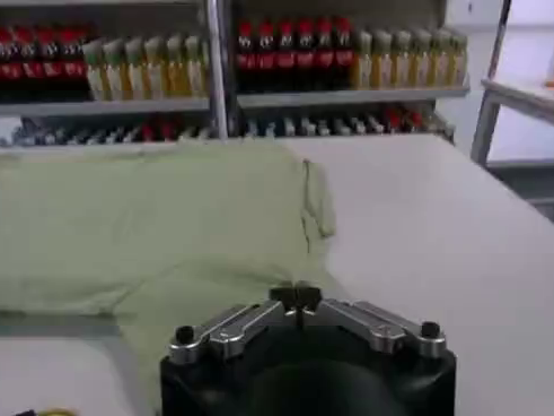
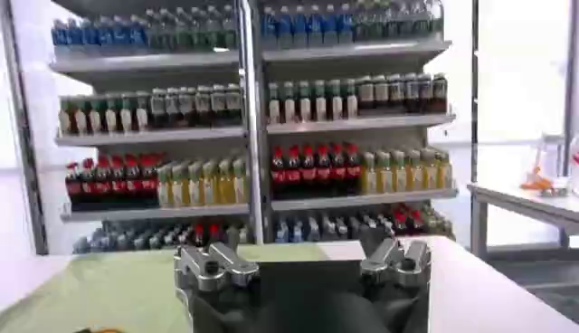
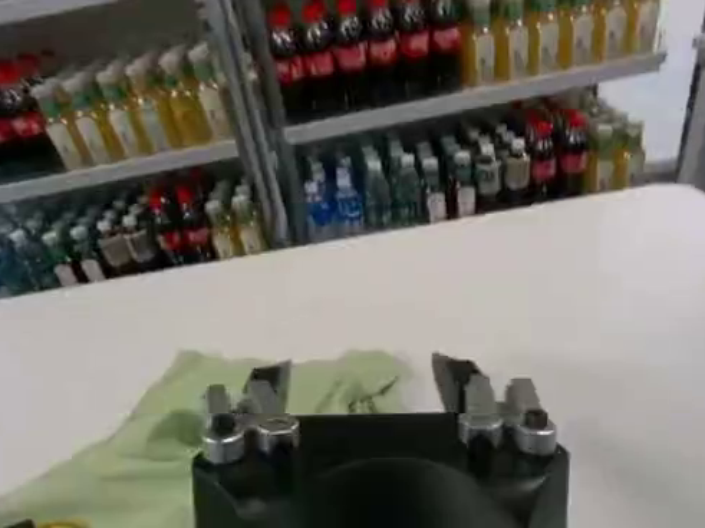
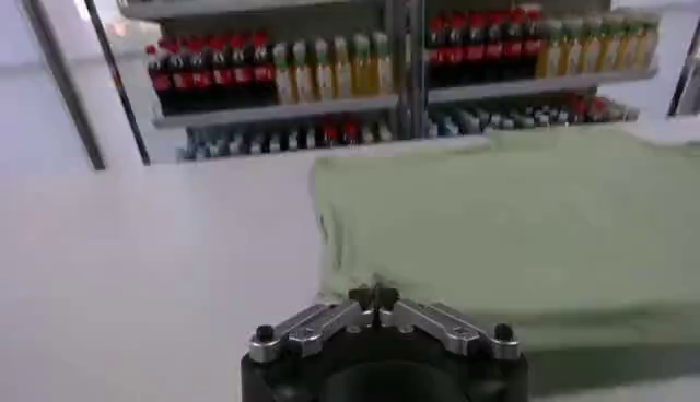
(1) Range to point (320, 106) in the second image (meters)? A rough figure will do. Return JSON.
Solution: {"value_m": 1.42}
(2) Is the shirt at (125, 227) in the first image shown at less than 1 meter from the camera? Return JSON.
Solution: {"value": true}
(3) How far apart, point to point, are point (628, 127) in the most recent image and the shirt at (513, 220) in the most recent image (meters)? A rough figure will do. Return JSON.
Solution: {"value_m": 0.44}
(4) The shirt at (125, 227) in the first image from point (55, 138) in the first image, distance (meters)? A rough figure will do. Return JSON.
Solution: {"value_m": 1.30}
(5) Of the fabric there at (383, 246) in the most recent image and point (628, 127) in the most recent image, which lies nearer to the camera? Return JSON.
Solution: {"value": "fabric there at (383, 246) in the most recent image"}
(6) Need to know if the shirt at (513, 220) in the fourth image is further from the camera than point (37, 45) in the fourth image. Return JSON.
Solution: {"value": false}
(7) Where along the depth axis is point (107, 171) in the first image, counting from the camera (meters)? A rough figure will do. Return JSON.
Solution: {"value_m": 0.61}
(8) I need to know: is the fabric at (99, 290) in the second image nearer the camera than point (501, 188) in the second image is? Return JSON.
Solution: {"value": true}
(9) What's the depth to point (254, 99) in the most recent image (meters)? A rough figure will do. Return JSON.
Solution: {"value_m": 1.31}
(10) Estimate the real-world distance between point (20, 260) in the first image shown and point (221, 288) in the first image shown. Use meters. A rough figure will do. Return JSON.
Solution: {"value_m": 0.23}
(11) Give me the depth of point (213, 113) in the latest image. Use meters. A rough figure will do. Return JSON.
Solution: {"value_m": 1.28}
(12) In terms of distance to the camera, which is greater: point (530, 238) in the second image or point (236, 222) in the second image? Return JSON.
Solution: {"value": "point (530, 238) in the second image"}
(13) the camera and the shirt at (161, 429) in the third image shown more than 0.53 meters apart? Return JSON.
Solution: {"value": false}
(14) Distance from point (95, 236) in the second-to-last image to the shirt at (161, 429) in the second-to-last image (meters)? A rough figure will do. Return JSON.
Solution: {"value_m": 1.13}
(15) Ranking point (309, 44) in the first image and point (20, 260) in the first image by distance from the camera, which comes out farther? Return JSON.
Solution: {"value": "point (309, 44) in the first image"}
